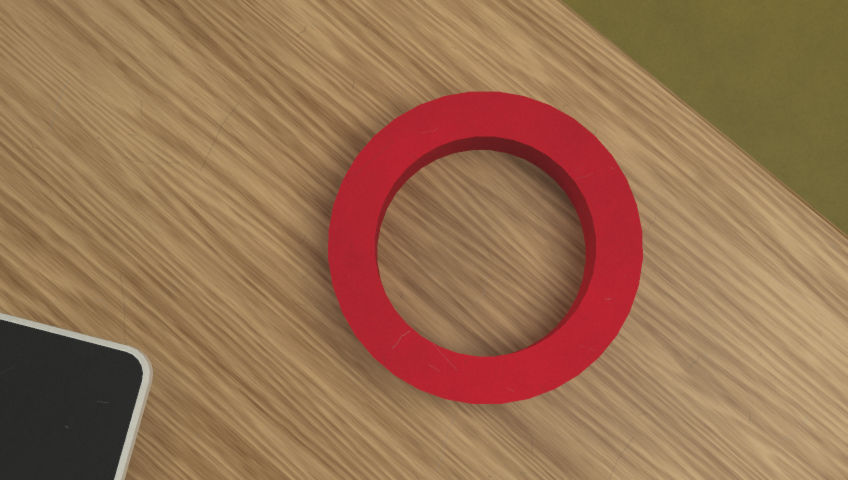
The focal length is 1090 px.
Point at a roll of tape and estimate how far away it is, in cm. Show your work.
Pixel: (541, 148)
Opposite edges: (328, 247), (642, 247)
Size in pixels = 642 − 328 = 314 px
True size ≈ 10.8 cm
Distance from the camera = focal length × true size ÷ size in pixels = 1090 × 10.8 ÷ 314 = 37.5 cm
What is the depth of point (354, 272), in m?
0.373
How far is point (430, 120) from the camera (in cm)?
37.9
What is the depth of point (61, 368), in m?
0.384
